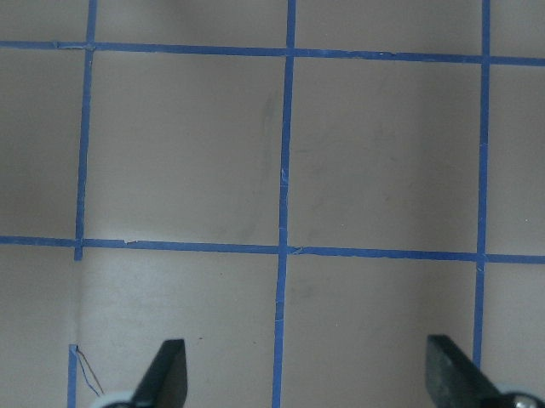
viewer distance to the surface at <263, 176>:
0.479 m.
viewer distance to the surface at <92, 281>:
0.479 m.
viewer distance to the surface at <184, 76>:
0.481 m.
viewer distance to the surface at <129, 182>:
0.480 m.
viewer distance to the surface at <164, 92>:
0.481 m.
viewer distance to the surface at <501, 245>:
0.478 m.
